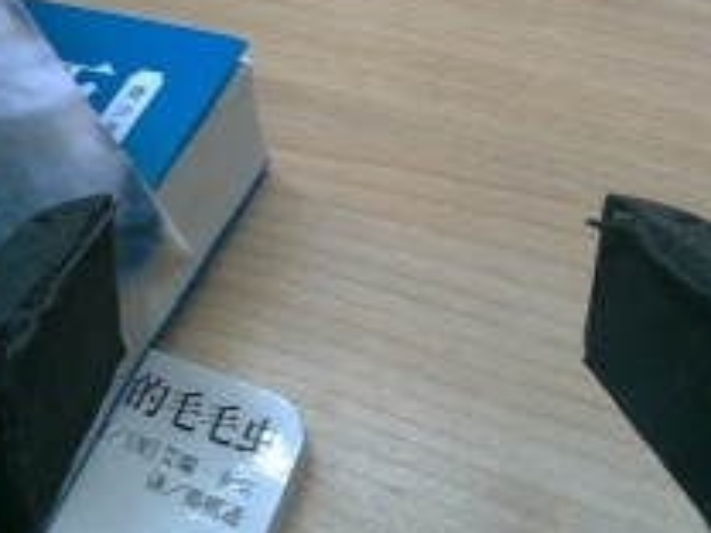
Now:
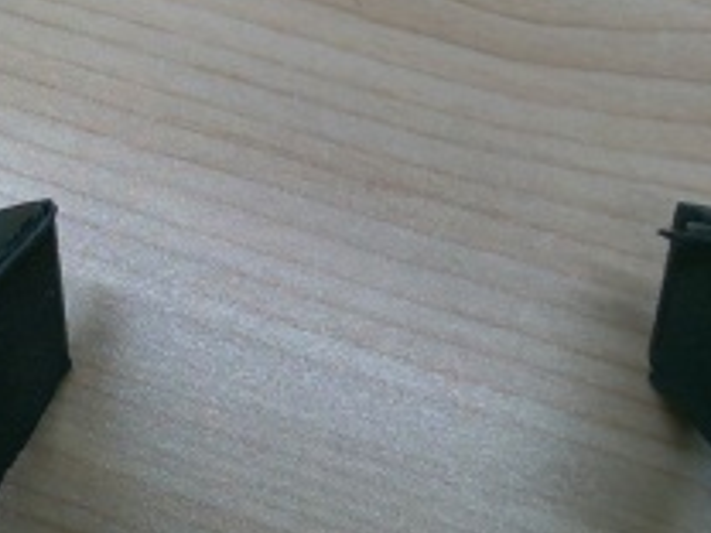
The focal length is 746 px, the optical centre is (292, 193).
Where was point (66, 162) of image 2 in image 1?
[457, 417]
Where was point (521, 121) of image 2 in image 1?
out of view
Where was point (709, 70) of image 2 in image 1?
out of view
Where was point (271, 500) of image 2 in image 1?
out of view
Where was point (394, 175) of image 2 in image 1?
out of view
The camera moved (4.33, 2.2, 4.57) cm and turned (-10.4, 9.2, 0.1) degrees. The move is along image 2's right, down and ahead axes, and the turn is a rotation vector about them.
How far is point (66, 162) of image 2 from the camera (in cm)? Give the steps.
Same point in image 1: (457, 417)
Lens distortion: small
Corrected for the turn = (457, 417) rotated by (10.4, -9.2, -0.1) degrees = (331, 272)
Parallax in x = 331 - 66 = 265 px
Pixels from centre = 331 - 292 = 39 px
Depth = (focal length * move right - pixels from centre * move ahead) / parallax = (746 * 4.33 - 39 * 4.57) / 265 = (3230.18 - 178.23) / 265 = 3051.95 / 265 = 11.5 cm
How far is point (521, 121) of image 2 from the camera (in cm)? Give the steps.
Same point in image 1: out of view, so can't triangulate
Estimated depth ~ 11.7 cm
